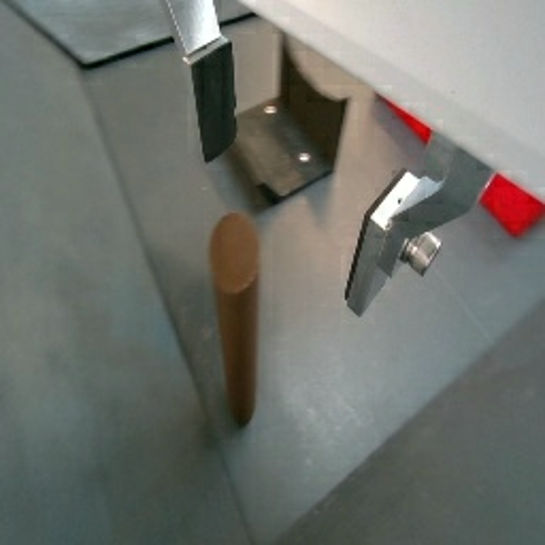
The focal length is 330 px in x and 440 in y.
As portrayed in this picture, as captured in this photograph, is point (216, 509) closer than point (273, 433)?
Yes

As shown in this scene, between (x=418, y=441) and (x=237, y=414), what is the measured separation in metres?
0.133

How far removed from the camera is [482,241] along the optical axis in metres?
0.352

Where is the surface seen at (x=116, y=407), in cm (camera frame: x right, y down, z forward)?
(-9.5, 6.4, 20.9)

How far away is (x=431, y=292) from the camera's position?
32.3 cm

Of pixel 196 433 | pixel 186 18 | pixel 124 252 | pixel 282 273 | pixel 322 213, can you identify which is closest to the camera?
pixel 186 18

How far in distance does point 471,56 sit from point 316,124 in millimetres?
337

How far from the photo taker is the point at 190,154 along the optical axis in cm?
39.6

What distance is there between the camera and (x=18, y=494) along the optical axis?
15.3cm

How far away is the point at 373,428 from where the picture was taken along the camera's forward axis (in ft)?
0.869

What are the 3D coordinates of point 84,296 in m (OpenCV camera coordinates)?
(-0.133, 0.013, 0.240)

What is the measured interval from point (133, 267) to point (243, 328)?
173 millimetres

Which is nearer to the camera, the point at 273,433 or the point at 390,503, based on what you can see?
the point at 390,503

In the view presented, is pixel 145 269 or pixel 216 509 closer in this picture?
pixel 216 509

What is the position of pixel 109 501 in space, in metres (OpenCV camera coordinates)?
(-0.084, 0.092, 0.177)

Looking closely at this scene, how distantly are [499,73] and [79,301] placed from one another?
0.253 meters

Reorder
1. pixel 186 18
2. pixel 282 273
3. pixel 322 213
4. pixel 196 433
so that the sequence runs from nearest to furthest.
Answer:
pixel 186 18, pixel 196 433, pixel 282 273, pixel 322 213

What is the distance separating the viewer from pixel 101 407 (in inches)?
7.96

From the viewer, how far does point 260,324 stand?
0.991 feet

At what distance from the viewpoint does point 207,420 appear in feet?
0.866

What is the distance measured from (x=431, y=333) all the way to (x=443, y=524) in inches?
5.70

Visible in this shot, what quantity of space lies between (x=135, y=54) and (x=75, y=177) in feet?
0.800

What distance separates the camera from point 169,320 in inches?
11.30
